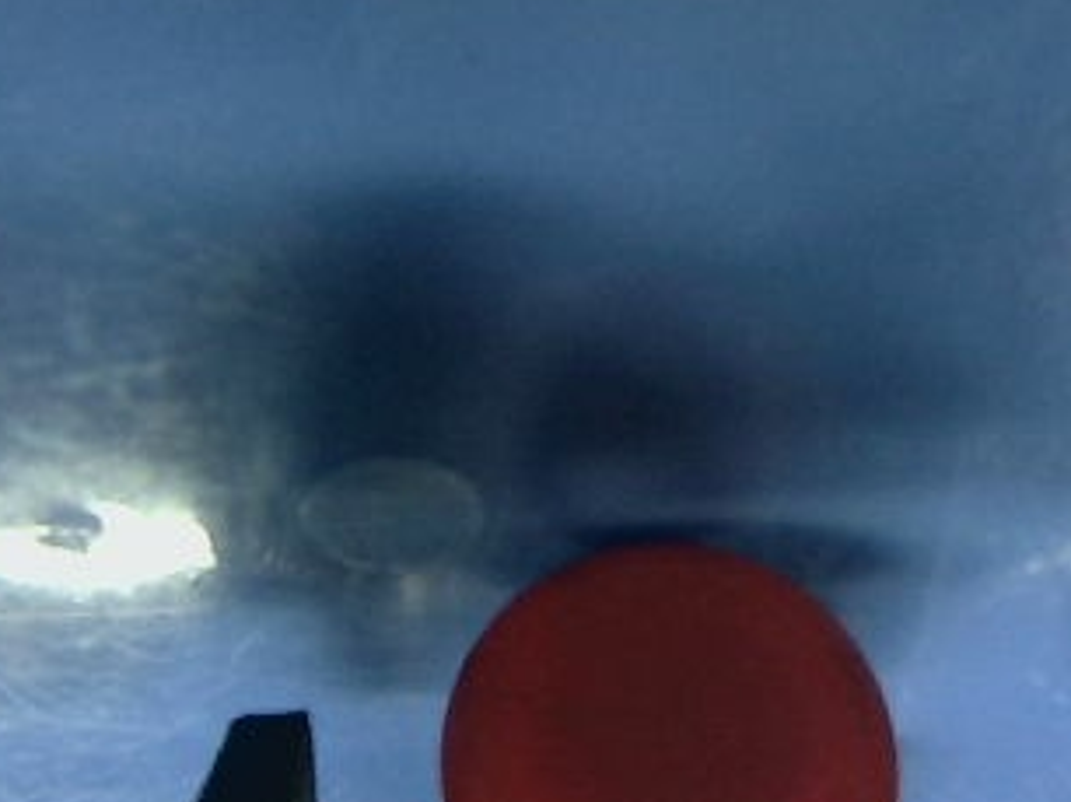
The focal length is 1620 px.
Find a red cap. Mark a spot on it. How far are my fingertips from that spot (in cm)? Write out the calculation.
Where the fingertips would meet: at (702, 770), depth ~ 16.0 cm
Red cap: at (673, 779), depth ~ 13.3 cm
Forward = object depth - fingertip depth = 13.3 - 16.0 = -2.7 cm
Right of the fingertips ~ -0.4 cm
Down from the fingertips ~ -0.9 cm
Distance = sqrt(forward**2 + right**2 + down**2) = sqrt((-2.7)**2 + (-0.4)**2 + (-0.9)**2) = 2.9 cm
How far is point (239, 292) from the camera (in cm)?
12.9
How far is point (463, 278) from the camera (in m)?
0.129
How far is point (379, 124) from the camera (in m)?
0.119
